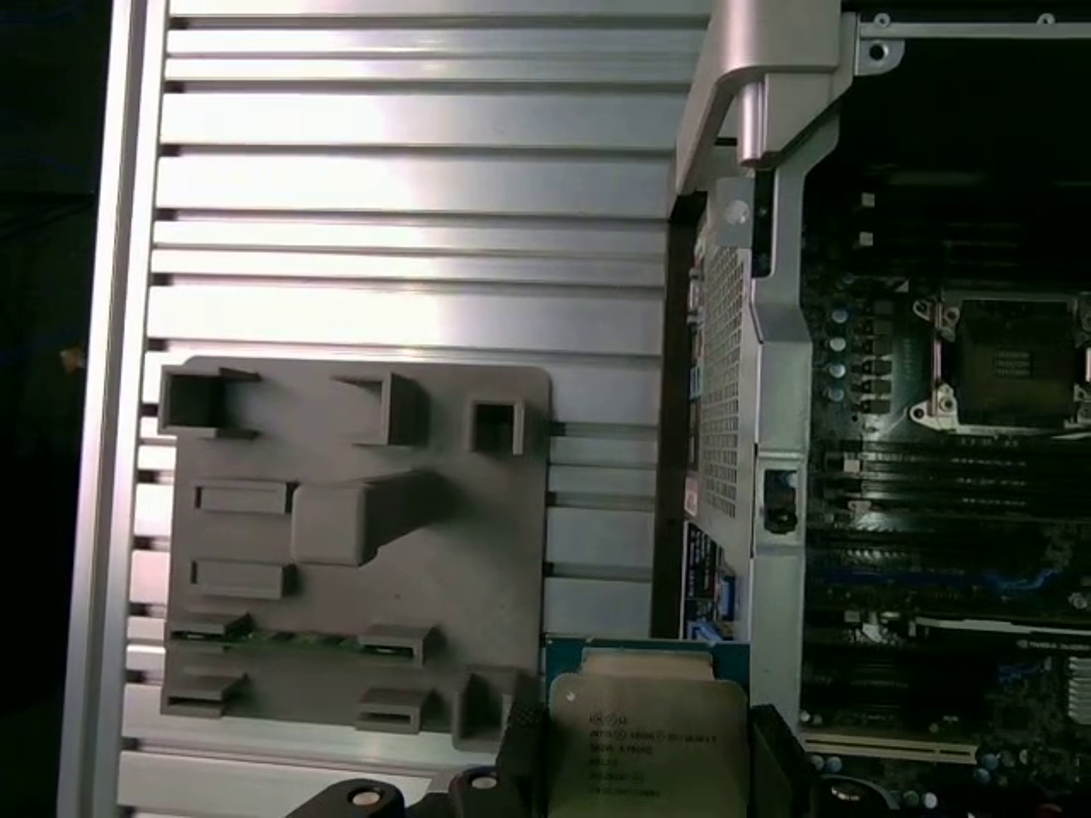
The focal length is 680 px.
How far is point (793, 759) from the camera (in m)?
0.113
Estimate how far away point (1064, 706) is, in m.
0.336
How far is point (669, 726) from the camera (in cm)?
12.8
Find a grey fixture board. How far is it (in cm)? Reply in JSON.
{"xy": [358, 546], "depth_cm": 24.1}
